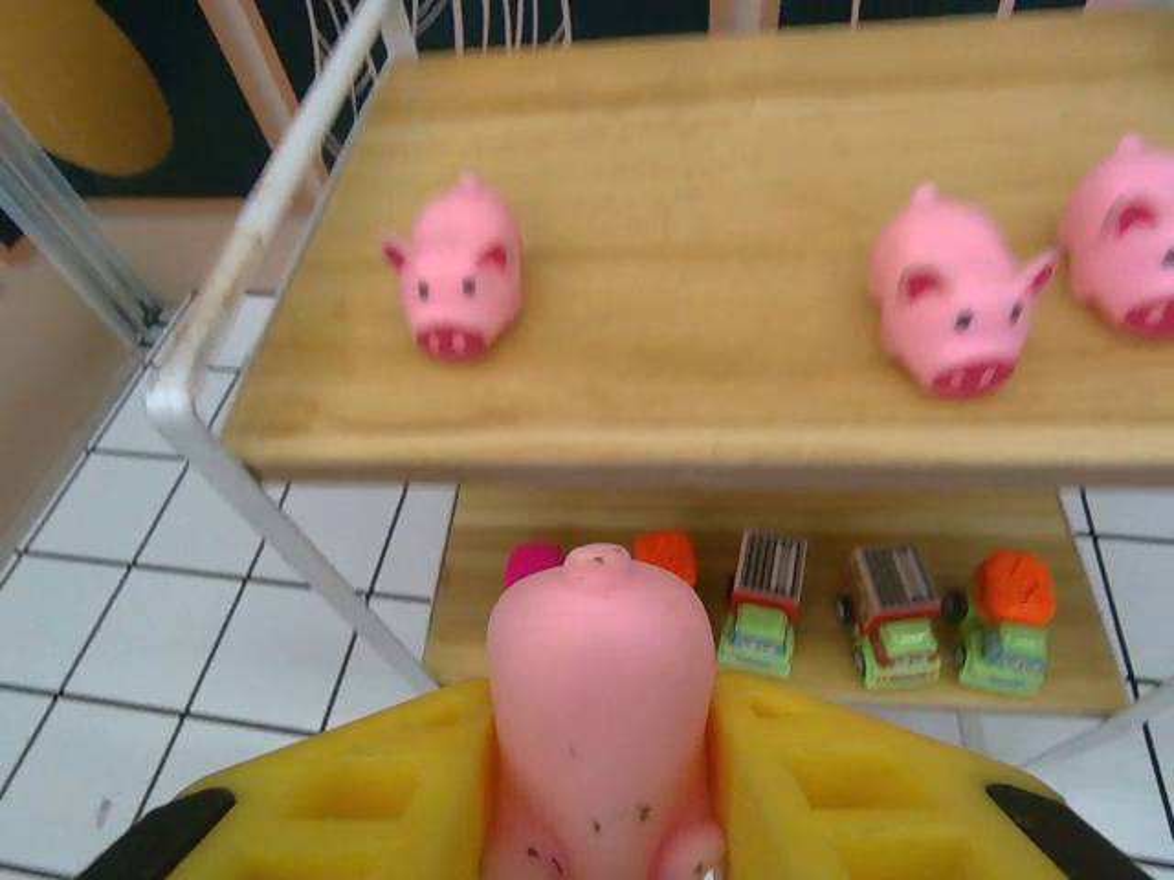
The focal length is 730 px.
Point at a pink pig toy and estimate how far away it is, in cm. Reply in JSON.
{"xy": [600, 640], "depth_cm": 8.0}
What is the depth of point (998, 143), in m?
0.22
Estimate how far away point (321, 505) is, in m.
0.57
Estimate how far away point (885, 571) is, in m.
0.29
